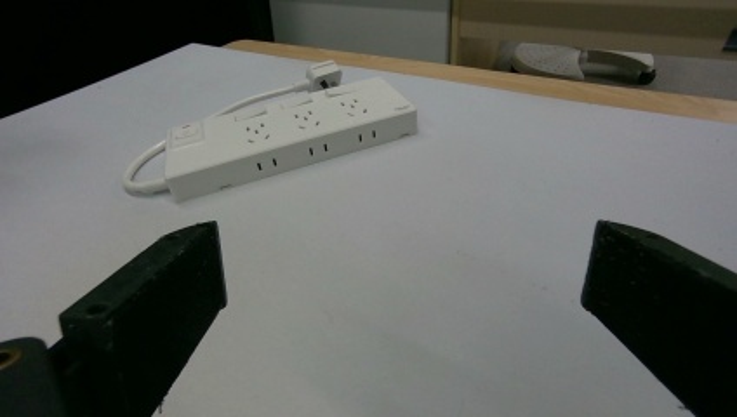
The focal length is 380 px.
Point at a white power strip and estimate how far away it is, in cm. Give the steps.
Location: (228, 150)
Edge pixels: (165, 167), (405, 100)
Size in the image = sqrt((405 - 165)^2 + (167 - 100)^2) = 249 px
Real size ≈ 20.7 cm
Depth = focal length * real size / size in the image = 380 * 20.7 / 249 = 31.6 cm
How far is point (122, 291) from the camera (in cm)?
6.3
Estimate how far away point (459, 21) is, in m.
1.403
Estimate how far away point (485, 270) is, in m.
0.218
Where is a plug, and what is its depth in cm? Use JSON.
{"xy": [324, 73], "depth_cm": 39.3}
